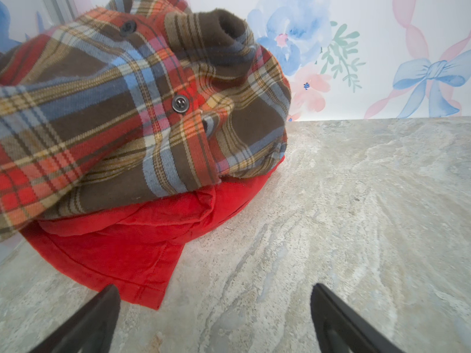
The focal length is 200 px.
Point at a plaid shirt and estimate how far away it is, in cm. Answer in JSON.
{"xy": [90, 122], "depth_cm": 10.8}
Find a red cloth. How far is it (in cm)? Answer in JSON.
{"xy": [120, 250], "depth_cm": 20.5}
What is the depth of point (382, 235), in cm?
21.3
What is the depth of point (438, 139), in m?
0.339
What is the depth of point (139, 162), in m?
0.130
